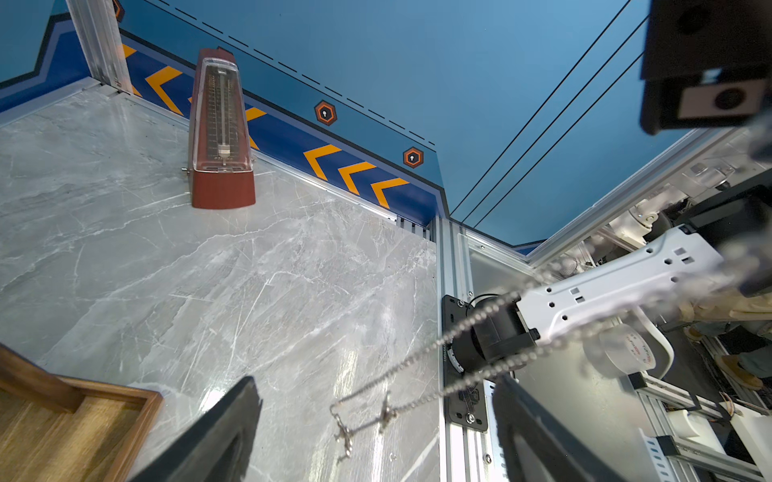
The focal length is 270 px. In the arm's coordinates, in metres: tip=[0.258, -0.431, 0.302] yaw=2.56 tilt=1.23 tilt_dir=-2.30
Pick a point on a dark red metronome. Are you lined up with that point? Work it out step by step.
Dark red metronome: at (221, 137)
Going straight down, the gripper lands at: (274, 462)
Offset right in the picture ≈ -0.165 m
Offset up in the picture ≈ 0.321 m
Picture right, in the arm's axes = (cos(yaw), sin(yaw)) = (cos(2.56), sin(2.56)) = (-0.836, 0.549)
Picture up, in the arm's axes = (-sin(yaw), cos(yaw)) = (-0.549, -0.836)
Move = offset right × picture right + offset up × picture up = -0.165 × (-0.836, 0.549) + 0.321 × (-0.549, -0.836) = (-0.038, -0.359) m
Target = tip + move = (0.258, -0.431) + (-0.038, -0.359) = (0.220, -0.790) m
Length of the move = √((-0.038)² + (-0.359)²) = 0.361 m
Lined up (within 0.02 m)? 0.361 ≥ 0.02, so no
